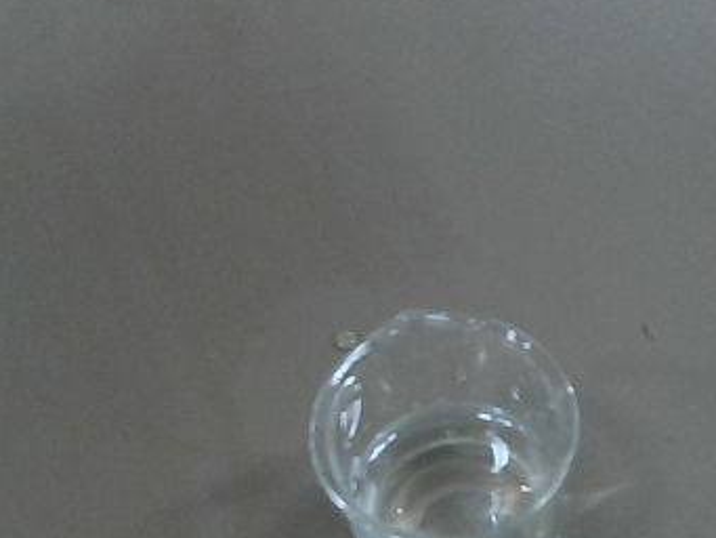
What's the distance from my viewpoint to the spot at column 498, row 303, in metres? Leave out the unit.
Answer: 0.27
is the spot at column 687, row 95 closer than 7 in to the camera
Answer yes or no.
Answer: no
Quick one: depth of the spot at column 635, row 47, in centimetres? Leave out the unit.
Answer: 32
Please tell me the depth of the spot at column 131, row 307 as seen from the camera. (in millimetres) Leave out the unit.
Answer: 282
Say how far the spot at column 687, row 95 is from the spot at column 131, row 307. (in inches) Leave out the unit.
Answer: 7
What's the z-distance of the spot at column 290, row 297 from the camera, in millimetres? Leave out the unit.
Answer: 277
